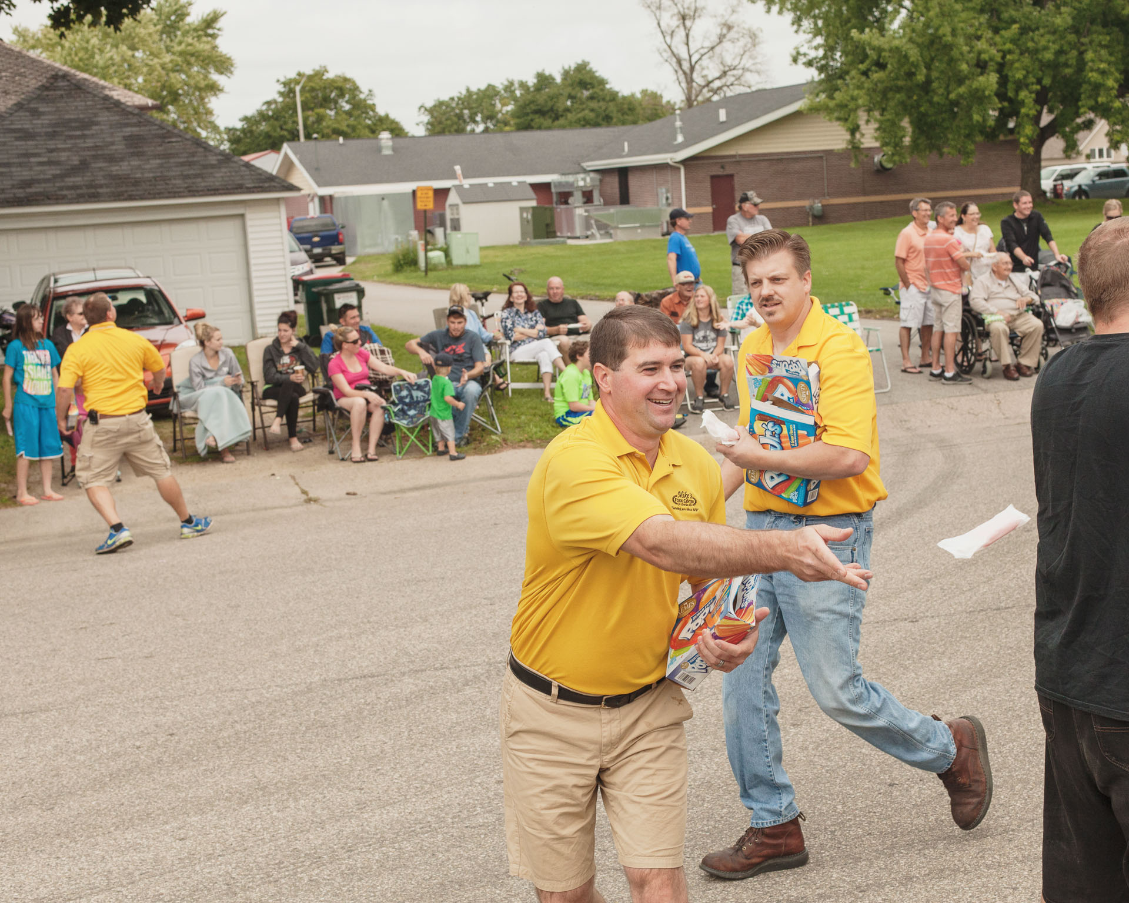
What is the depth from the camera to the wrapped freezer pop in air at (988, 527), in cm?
307.4
